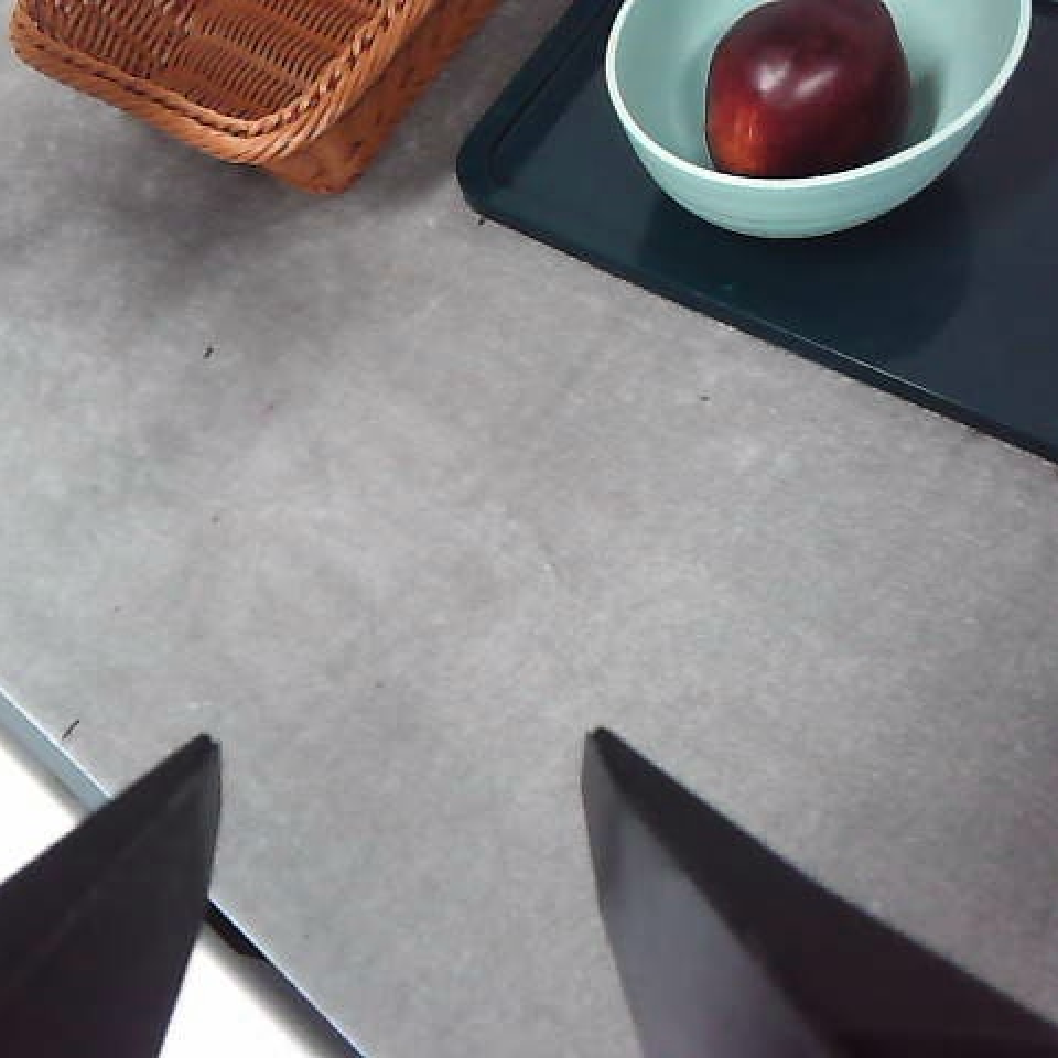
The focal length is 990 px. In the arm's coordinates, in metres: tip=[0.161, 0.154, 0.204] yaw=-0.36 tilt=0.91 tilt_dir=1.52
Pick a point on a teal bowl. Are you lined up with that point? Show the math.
Teal bowl: at (818, 203)
Going straight down, the gripper lands at: (632, 923)
Gap right in the picture ≈ 0.080 m
Gap up in the picture ≈ 0.187 m
Picture right, in the arm's axes = (cos(yaw), sin(yaw)) = (cos(-0.36), sin(-0.36)) = (0.936, -0.352)
Picture up, in the arm's axes = (-sin(yaw), cos(yaw)) = (0.352, 0.936)
Move = gap right × picture right + gap up × picture up = 0.080 × (0.936, -0.352) + 0.187 × (0.352, 0.936) = (0.141, 0.147) m
Goal = tip + move = (0.161, 0.154) + (0.141, 0.147) = (0.302, 0.301) m
Distance to move = √(0.141² + 0.147²) = 0.204 m
Lined up (within 0.02 m)? 0.204 ≥ 0.02, so no
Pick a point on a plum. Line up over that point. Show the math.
Plum: at (810, 87)
Going straight down, the gripper lands at: (632, 923)
Gap right in the picture ≈ 0.084 m
Gap up in the picture ≈ 0.223 m
Picture right, in the arm's axes = (cos(yaw), sin(yaw)) = (cos(-0.36), sin(-0.36)) = (0.936, -0.352)
Picture up, in the arm's axes = (-sin(yaw), cos(yaw)) = (0.352, 0.936)
Move = gap right × picture right + gap up × picture up = 0.084 × (0.936, -0.352) + 0.223 × (0.352, 0.936) = (0.157, 0.179) m
Goal = tip + move = (0.161, 0.154) + (0.157, 0.179) = (0.318, 0.333) m
Distance to move = √(0.157² + 0.179²) = 0.238 m
Already lined up (within 0.02 m)? 0.238 ≥ 0.02, so no
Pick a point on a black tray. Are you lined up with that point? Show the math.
Black tray: at (909, 287)
Going straight down, the gripper lands at: (632, 923)
Gap right in the picture ≈ 0.107 m
Gap up in the picture ≈ 0.187 m
Picture right, in the arm's axes = (cos(yaw), sin(yaw)) = (cos(-0.36), sin(-0.36)) = (0.936, -0.352)
Picture up, in the arm's axes = (-sin(yaw), cos(yaw)) = (0.352, 0.936)
Move = gap right × picture right + gap up × picture up = 0.107 × (0.936, -0.352) + 0.187 × (0.352, 0.936) = (0.166, 0.137) m
Goal = tip + move = (0.161, 0.154) + (0.166, 0.137) = (0.327, 0.291) m
Distance to move = √(0.166² + 0.137²) = 0.215 m
Lined up (within 0.02 m)? 0.215 ≥ 0.02, so no
